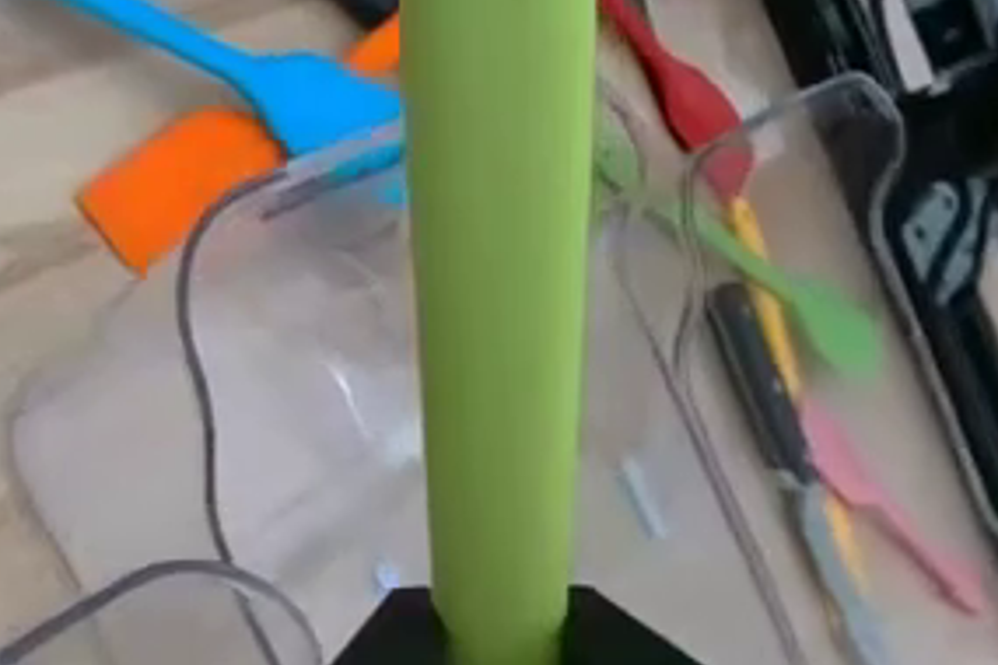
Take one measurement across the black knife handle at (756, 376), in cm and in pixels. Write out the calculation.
Actual size ~ 9.9 cm
Edges: (718, 287), (801, 480)
Apparent size = sqrt((801 - 718)**2 + (480 - 287)**2) = 210 px
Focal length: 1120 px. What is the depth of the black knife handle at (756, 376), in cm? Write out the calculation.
Distance from the camera = focal length * actual size / apparent size = 1120 * 9.9 / 210 = 52.8 cm
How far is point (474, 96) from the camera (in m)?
0.08
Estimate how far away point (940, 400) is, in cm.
63.0
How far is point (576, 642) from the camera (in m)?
0.09
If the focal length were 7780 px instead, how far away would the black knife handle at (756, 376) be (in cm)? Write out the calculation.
Distance from the camera = focal length * actual size / apparent size = 7780 * 9.9 / 210 = 366.8 cm
